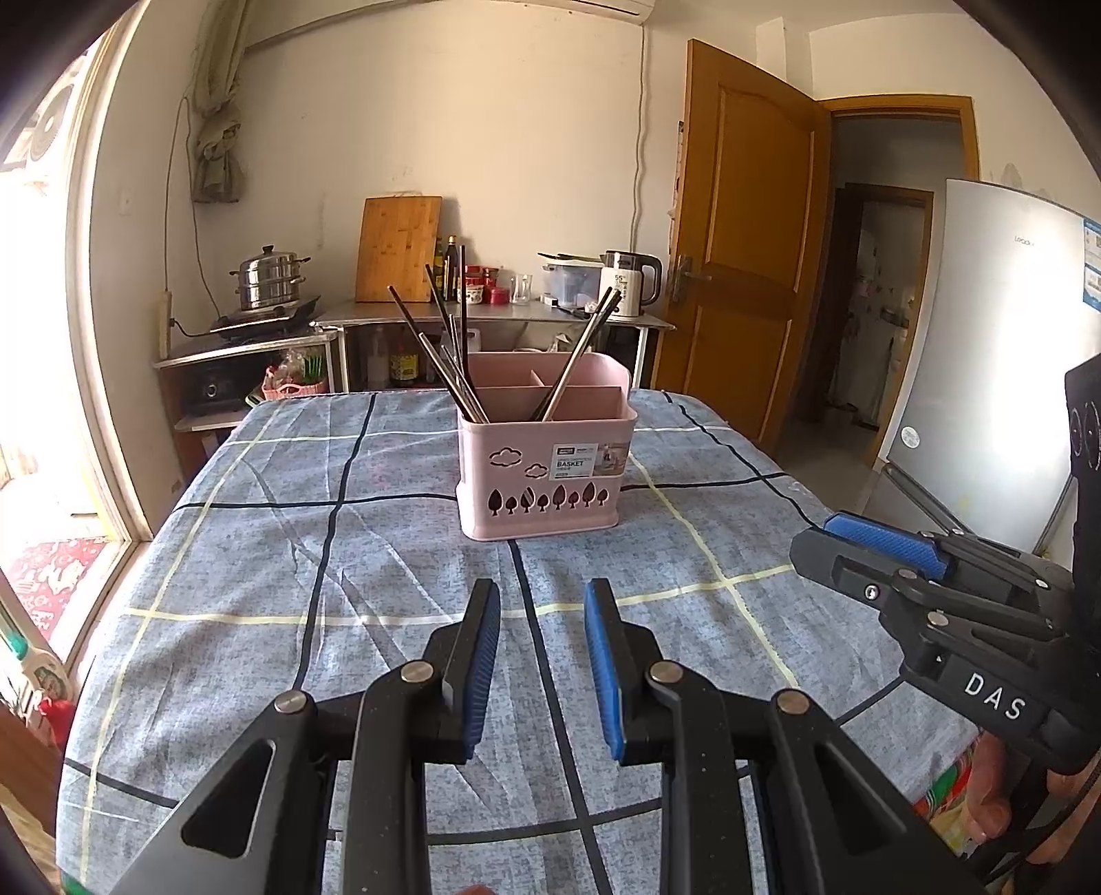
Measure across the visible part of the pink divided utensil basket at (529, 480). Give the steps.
Physical span ≈ 14.2 cm
Edge pixels: (459, 445), (628, 449)
Span in pixels = √((628 − 459)² + (449 − 445)²) = 169 px
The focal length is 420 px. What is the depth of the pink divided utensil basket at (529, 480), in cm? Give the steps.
Distance from the camera = focal length × physical span ÷ span in pixels = 420 × 14.2 ÷ 169 = 35.3 cm
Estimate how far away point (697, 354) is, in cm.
156.5
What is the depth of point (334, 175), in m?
1.192
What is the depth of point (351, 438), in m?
0.507
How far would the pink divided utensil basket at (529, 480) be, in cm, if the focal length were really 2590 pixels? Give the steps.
Distance from the camera = focal length × physical span ÷ span in pixels = 2590 × 14.2 ÷ 169 = 217.6 cm
